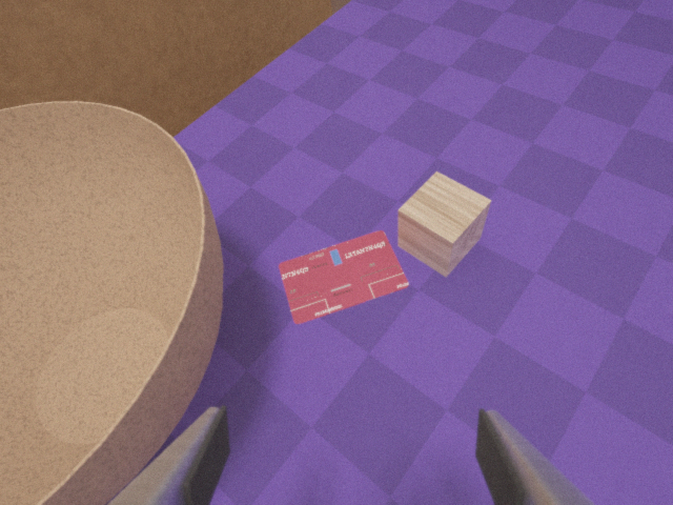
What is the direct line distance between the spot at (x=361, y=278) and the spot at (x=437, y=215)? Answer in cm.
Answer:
7.2 cm.
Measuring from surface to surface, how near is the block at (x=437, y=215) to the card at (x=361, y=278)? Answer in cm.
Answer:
0.5 cm.
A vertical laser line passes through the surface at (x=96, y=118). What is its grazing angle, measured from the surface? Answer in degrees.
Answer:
3°.
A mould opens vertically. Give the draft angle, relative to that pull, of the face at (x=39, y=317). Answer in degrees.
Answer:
49°.
